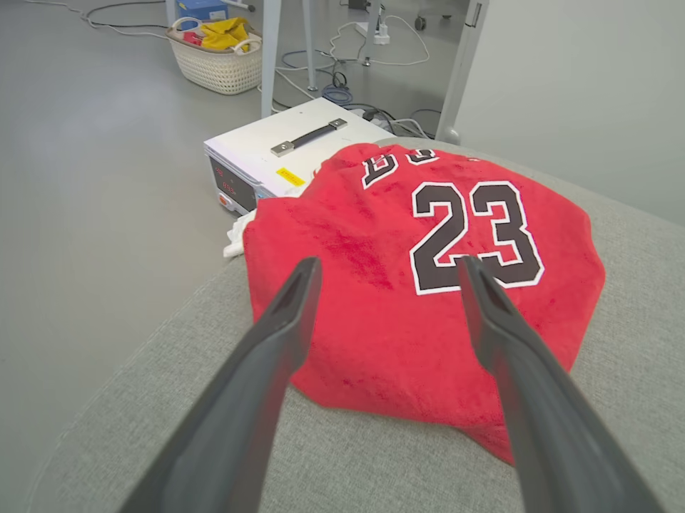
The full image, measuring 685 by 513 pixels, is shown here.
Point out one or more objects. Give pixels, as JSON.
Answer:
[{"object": "white sleeve", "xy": [236, 235]}]

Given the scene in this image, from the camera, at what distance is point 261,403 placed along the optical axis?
0.07 metres

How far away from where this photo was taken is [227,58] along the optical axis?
1.06 metres

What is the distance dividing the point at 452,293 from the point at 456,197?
2.71 inches

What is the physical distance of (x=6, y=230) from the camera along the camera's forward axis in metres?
0.78

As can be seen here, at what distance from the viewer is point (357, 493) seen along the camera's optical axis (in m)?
0.18

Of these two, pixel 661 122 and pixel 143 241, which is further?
pixel 143 241

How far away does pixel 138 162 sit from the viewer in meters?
0.95

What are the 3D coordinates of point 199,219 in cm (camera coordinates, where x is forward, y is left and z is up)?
(82.0, 32.4, 8.7)

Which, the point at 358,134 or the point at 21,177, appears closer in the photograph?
the point at 358,134

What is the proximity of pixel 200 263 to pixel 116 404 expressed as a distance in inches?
21.32

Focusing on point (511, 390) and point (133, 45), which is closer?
point (511, 390)

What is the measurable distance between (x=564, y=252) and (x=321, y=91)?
3.914 feet

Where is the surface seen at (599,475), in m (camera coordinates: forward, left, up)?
(0.047, -0.037, -0.032)

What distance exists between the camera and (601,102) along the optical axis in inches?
18.62

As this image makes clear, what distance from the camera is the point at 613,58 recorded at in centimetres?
43.3

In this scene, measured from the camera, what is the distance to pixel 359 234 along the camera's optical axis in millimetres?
214

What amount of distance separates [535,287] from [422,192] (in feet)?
0.32
